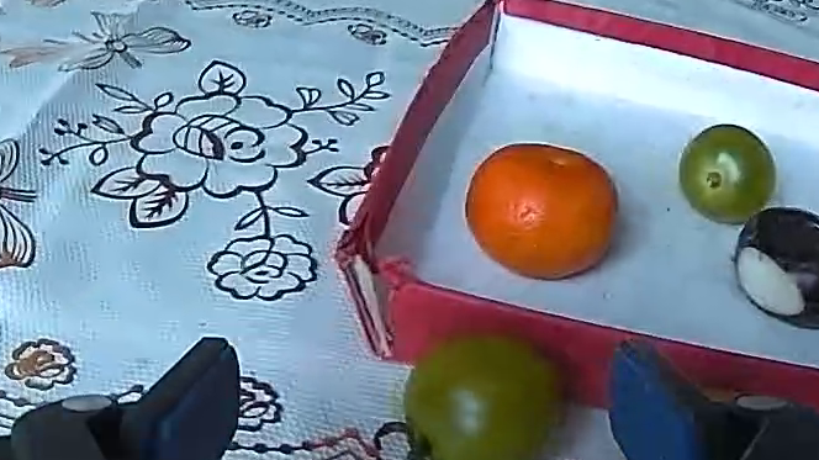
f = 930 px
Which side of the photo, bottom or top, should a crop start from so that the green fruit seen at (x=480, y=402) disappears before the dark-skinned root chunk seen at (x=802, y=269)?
bottom
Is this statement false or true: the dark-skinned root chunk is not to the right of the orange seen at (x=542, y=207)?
false
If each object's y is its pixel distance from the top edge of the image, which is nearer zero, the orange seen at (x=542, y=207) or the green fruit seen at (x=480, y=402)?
the orange
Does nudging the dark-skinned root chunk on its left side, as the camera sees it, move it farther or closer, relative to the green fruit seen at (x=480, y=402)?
farther
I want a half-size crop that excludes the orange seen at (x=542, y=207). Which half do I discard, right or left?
right
